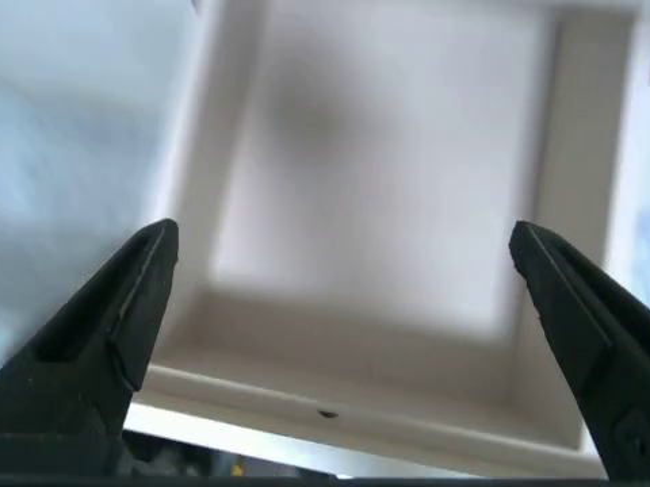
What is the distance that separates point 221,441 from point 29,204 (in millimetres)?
801

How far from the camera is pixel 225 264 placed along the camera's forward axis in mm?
488

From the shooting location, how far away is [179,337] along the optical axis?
438 mm

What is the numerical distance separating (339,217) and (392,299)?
0.346 feet

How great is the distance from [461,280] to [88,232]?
0.702m

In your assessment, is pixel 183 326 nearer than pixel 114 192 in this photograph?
Yes

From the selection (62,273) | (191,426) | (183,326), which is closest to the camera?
(191,426)

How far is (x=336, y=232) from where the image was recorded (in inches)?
18.98

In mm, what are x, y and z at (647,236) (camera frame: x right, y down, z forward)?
(557, -13, 768)

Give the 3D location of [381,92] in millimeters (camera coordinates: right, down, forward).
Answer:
(60, -162, 473)

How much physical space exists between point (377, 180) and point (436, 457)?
289 mm

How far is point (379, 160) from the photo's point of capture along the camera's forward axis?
0.485 metres

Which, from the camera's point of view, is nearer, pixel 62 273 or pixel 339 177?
pixel 339 177

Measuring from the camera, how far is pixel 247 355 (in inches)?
18.62

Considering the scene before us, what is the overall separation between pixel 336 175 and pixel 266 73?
5.49 inches

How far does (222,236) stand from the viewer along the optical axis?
0.491 meters

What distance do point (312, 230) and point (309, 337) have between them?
0.116 meters

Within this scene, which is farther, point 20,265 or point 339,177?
point 20,265

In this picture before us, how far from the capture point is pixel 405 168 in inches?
18.89

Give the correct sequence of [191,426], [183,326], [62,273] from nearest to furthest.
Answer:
[191,426], [183,326], [62,273]

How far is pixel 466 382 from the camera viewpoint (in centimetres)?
45.7

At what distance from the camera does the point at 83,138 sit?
85.4cm

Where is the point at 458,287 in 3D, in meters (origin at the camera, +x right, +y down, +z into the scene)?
(0.140, 0.046, 0.466)
